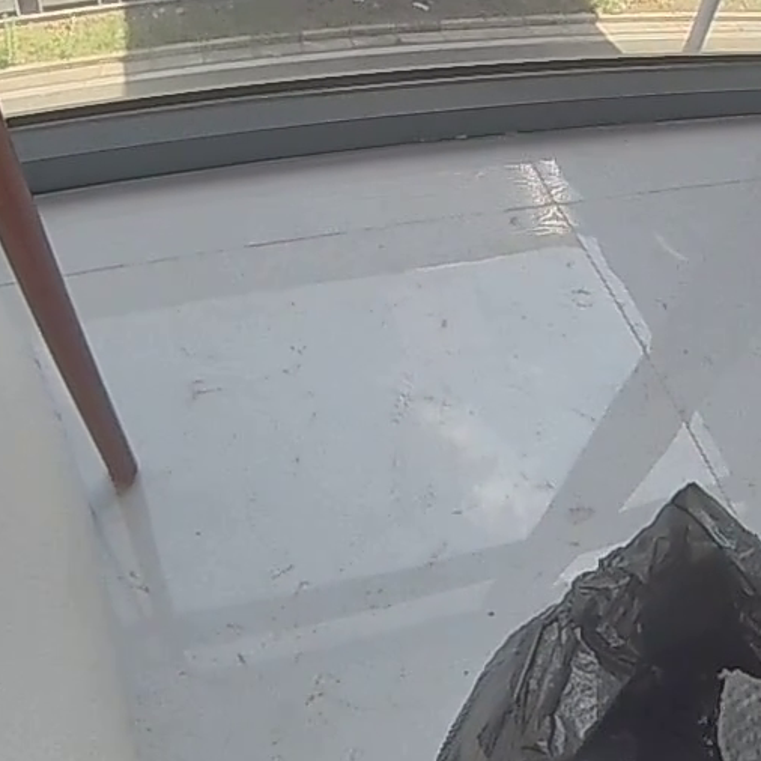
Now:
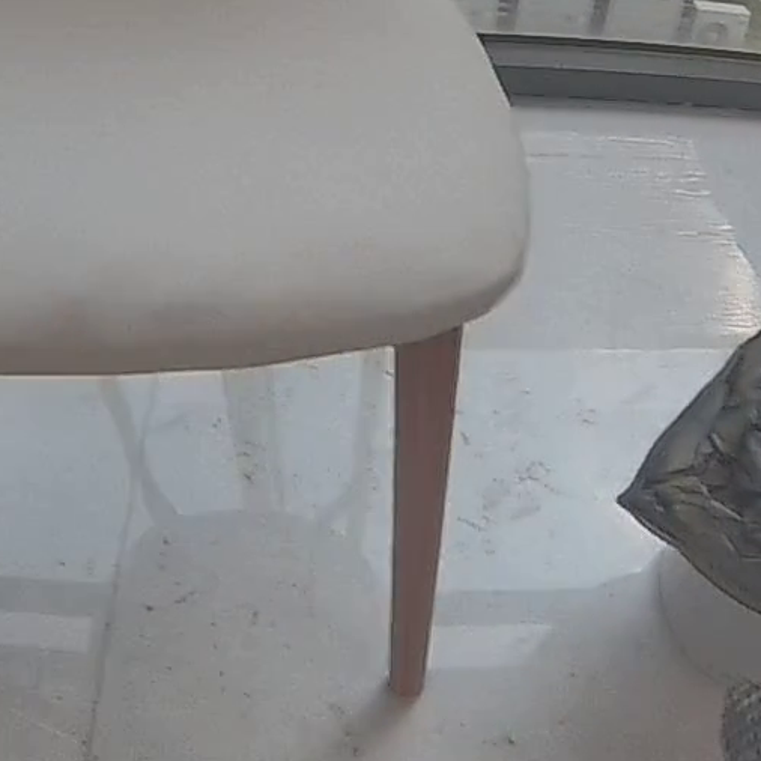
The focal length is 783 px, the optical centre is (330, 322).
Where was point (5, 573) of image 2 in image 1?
out of view
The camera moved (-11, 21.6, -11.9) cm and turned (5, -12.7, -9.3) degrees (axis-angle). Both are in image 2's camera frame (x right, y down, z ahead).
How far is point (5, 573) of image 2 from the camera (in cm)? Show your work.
Same point in image 1: out of view, so can't triangulate
Estimated depth ≈ 62.3 cm
